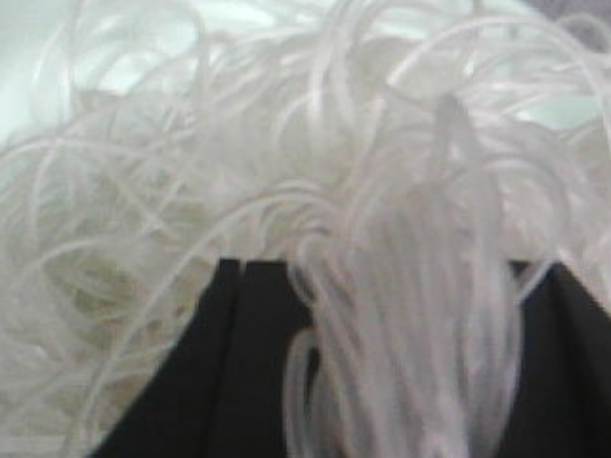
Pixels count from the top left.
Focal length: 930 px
What's the as-the-crow-flies distance from point (153, 145) to point (541, 445) (inches)? A rough figure will do. Spell it out.

four inches

How far away does point (27, 245) sit from the point where this was shot (inches)? A rough figure will do. Spell it out.

seven inches

Tell me how far into the scene point (409, 191) sits, measured from the camera. (in inches) A rough figure will do. Spell it out.

five inches

For point (547, 174) and point (472, 270), how much farther from the camera is the first (inches)? A rough figure will do. Spell it out.

two inches

